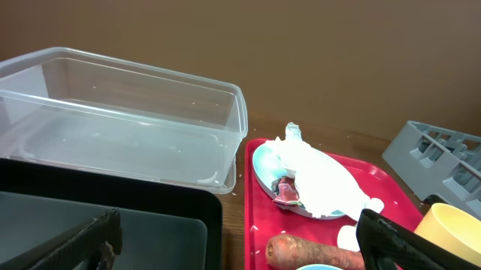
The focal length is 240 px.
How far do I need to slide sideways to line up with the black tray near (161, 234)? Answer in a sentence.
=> The sideways correction needed to align the end effector with the black tray near (161, 234) is 8.7 cm to the left.
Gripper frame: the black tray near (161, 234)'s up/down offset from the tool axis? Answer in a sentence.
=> Aligning the fingers with the black tray near (161, 234), as seen in the wrist camera, takes a vertical move of 14.5 cm down.
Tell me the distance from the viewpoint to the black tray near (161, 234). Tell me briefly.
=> The depth of the black tray near (161, 234) is 27.0 cm.
